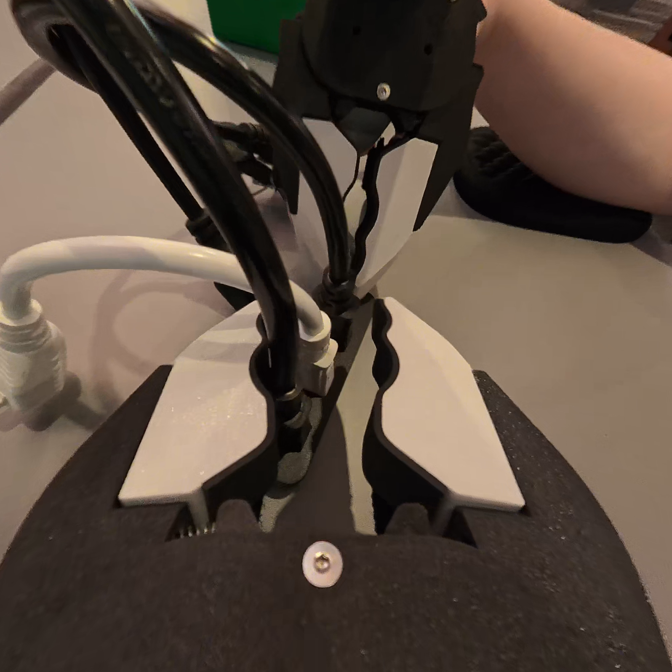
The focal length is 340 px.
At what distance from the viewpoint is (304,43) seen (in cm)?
12.9

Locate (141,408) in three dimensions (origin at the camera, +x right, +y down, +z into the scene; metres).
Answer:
(-0.045, 0.017, 0.078)

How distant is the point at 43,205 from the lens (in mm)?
229

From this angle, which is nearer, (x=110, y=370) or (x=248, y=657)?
(x=248, y=657)

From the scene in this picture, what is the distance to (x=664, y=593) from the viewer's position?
0.180 m

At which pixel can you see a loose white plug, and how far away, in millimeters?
(25,364), 135 millimeters

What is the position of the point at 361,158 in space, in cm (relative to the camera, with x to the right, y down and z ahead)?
(2.2, -16.3, 30.6)

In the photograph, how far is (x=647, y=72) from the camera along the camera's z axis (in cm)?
23.8

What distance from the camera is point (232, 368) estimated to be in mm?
91

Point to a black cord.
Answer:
(272, 263)

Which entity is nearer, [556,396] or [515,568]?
[515,568]

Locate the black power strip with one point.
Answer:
[353, 342]

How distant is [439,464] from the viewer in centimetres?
6.9

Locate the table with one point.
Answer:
(535, 359)

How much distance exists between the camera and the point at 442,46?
0.453ft

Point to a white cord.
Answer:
(307, 318)

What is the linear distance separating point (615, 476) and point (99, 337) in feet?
1.022

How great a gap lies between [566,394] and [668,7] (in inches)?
199.42

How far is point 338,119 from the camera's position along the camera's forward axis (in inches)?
5.96

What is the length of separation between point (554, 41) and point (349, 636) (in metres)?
0.324

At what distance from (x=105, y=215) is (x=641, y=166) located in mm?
405

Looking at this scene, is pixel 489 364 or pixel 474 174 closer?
pixel 489 364
